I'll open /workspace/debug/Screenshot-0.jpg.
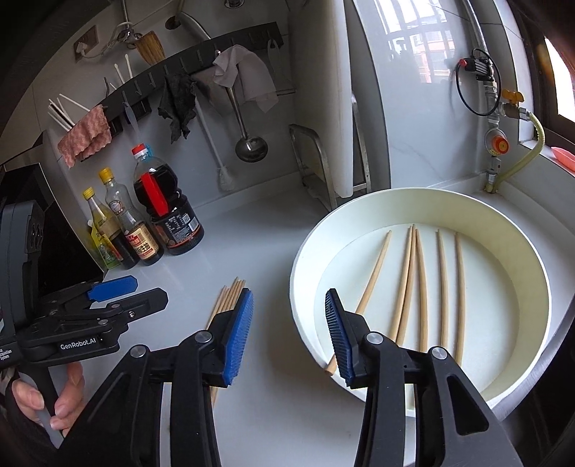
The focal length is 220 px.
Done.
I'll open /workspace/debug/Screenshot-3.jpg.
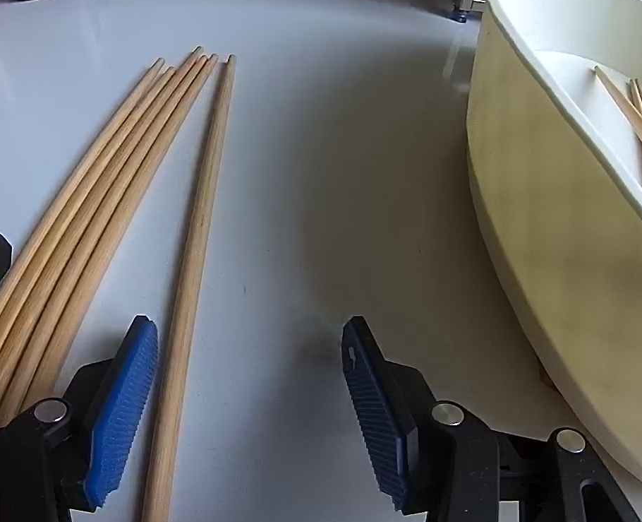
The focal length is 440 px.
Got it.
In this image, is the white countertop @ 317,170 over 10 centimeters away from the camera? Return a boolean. true
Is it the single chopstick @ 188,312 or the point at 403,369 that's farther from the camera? the single chopstick @ 188,312
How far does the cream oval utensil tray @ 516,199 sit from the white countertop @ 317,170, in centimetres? ~8.4 centimeters
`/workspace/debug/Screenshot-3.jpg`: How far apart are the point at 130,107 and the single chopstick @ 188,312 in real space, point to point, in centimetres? ~11.1 centimeters
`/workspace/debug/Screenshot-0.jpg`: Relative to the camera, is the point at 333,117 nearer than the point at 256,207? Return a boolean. true
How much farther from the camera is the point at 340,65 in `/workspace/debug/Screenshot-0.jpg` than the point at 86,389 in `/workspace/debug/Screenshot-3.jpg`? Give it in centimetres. 12.4 centimeters
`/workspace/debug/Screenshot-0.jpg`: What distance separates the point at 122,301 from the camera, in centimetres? ~12.2 centimeters
